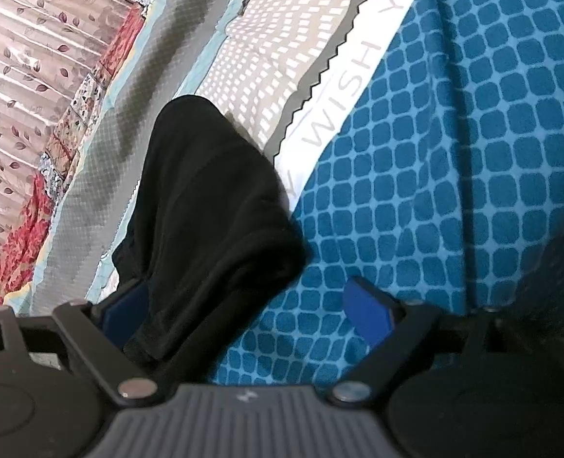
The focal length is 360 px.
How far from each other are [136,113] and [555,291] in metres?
0.747

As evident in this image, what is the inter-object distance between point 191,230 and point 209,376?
95 millimetres

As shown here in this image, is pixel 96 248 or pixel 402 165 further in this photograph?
pixel 96 248

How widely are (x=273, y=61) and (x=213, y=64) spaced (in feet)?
0.682

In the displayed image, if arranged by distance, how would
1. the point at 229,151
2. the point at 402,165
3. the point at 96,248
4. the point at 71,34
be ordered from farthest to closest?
the point at 71,34 > the point at 96,248 > the point at 229,151 > the point at 402,165

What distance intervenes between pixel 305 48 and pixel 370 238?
17.0cm

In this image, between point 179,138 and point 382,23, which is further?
point 179,138

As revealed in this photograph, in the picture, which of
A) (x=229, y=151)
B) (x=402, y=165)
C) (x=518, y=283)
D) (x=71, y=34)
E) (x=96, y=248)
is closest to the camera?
(x=518, y=283)

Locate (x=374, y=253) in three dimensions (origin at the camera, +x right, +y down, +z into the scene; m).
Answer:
(0.040, 0.011, 0.155)

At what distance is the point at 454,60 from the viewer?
133 millimetres

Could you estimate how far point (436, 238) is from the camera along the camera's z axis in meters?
0.128

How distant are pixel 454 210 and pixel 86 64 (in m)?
1.503

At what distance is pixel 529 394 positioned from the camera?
5.1 centimetres

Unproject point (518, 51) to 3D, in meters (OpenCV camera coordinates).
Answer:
(0.095, -0.065, 0.109)

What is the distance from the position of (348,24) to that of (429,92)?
0.103m

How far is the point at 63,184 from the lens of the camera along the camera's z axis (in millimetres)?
1040

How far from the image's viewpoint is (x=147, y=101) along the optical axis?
673 mm

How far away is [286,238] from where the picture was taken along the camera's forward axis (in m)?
0.186

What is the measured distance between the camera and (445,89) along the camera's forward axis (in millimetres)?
128

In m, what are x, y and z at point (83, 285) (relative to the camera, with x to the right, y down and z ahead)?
(-0.456, 0.140, 0.759)

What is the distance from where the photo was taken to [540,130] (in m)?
0.103

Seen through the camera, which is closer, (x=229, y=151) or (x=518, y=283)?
(x=518, y=283)

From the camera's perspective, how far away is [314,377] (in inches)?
6.11
